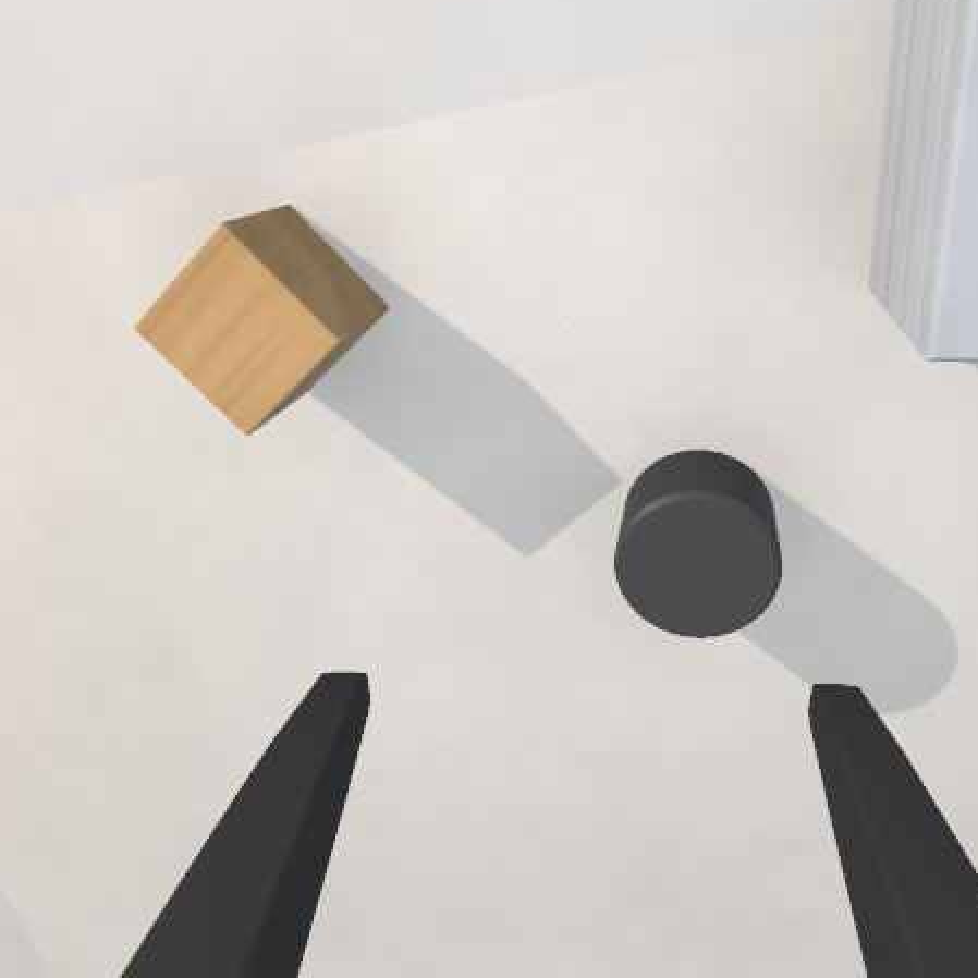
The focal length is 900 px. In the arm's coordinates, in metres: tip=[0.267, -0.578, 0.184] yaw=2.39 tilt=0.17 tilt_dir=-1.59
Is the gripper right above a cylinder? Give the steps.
Cylinder: at (698, 545)
Spot straight below the gripper: (638, 446)
Gap right in the picture ≈ 0.015 m
Gap up in the picture ≈ -0.012 m
Picture right, in the arm's axes = (cos(yaw), sin(yaw)) = (cos(2.39), sin(2.39)) = (-0.731, 0.683)
Picture up, in the arm's axes = (-sin(yaw), cos(yaw)) = (-0.683, -0.731)
Move = gap right × picture right + gap up × picture up = 0.015 × (-0.731, 0.683) + (-0.012) × (-0.683, -0.731) = (-0.003, 0.019) m
New position = tip + move = (0.267, -0.578) + (-0.003, 0.019) = (0.264, -0.559) m
Distance to move = √((-0.003)² + 0.019²) = 0.019 m
Lined up (within 0.02 m)? 0.019 < 0.02, so yes
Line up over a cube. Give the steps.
Cube: at (260, 314)
Spot straight below the gripper: (638, 446)
Gap right in the picture ≈ -0.073 m
Gap up in the picture ≈ 0.036 m
Picture right, in the arm's axes = (cos(yaw), sin(yaw)) = (cos(2.39), sin(2.39)) = (-0.731, 0.683)
Picture up, in the arm's axes = (-sin(yaw), cos(yaw)) = (-0.683, -0.731)
Move = gap right × picture right + gap up × picture up = -0.073 × (-0.731, 0.683) + 0.036 × (-0.683, -0.731) = (0.029, -0.076) m
New position = tip + move = (0.267, -0.578) + (0.029, -0.076) = (0.296, -0.654) m
Distance to move = √(0.029² + (-0.076)²) = 0.081 m
Lined up before the move (within 0.02 m)? 0.081 ≥ 0.02, so no
